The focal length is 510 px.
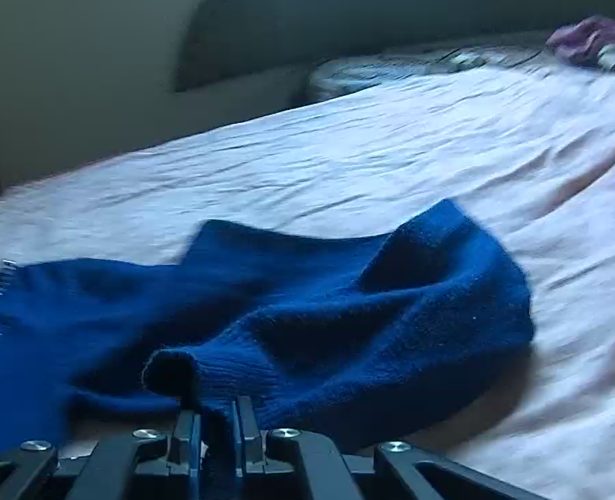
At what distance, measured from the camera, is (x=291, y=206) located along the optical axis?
406mm

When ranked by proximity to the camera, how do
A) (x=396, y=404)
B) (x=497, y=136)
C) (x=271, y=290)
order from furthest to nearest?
(x=497, y=136) → (x=271, y=290) → (x=396, y=404)

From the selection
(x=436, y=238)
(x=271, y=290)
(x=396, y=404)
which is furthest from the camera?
(x=271, y=290)

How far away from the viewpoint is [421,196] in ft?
1.21

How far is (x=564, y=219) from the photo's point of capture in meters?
0.30

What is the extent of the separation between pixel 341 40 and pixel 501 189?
46.25 inches

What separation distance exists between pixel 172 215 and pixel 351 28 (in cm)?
113.6

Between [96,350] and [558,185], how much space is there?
1.089ft

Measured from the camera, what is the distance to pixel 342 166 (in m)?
0.46

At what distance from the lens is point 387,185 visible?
401 millimetres

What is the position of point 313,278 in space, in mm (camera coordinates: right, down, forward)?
(4, 16, 288)

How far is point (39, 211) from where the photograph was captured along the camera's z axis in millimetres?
558

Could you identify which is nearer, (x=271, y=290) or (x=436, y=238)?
(x=436, y=238)

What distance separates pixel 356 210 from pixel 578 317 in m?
0.19

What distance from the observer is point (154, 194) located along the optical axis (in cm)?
51.3

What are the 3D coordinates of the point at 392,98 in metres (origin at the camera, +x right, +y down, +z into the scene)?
(0.121, -0.208, 0.674)

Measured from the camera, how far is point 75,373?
236 mm

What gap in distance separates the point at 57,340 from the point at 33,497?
24.2 cm

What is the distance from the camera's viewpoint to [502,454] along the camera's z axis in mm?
165

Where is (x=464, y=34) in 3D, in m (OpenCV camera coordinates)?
(0.494, -0.645, 1.390)

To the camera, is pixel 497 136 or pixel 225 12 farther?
pixel 225 12

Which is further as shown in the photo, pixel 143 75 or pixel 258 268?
pixel 143 75

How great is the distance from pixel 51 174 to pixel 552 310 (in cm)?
165.5
